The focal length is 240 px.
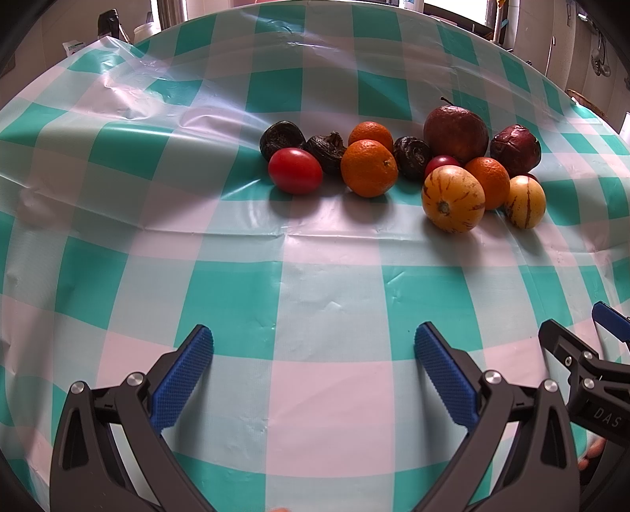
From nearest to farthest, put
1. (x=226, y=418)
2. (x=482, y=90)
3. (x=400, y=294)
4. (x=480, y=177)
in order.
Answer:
1. (x=226, y=418)
2. (x=400, y=294)
3. (x=480, y=177)
4. (x=482, y=90)

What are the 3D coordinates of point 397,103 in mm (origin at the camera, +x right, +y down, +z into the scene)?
(85, -158, 207)

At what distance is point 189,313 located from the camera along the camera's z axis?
12.0cm

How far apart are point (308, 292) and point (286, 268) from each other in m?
0.020

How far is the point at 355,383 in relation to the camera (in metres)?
0.100

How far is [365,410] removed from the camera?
92 millimetres

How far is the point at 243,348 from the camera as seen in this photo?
110mm

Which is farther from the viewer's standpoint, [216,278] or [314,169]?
[314,169]

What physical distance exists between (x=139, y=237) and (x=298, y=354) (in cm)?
13.8

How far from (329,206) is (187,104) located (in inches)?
7.02

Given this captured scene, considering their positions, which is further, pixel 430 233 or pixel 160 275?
pixel 430 233

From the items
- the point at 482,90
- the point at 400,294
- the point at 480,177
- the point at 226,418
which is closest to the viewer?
the point at 226,418

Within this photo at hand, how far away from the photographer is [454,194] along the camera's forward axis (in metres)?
0.128

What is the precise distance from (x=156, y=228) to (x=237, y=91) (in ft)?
0.543

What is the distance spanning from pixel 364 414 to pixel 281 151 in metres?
0.168

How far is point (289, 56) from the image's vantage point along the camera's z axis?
0.196 m

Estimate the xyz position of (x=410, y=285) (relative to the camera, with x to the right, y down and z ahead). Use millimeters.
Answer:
(54, 17, 131)

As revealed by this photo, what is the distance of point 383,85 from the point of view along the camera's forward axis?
0.666ft

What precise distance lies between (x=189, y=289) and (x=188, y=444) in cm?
8.8

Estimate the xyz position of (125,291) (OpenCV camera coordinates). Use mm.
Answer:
(-125, 23, 124)

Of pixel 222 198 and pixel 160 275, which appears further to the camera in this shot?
pixel 222 198

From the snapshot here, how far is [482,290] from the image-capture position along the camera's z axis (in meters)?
0.127

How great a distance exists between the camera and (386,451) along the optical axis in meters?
0.079
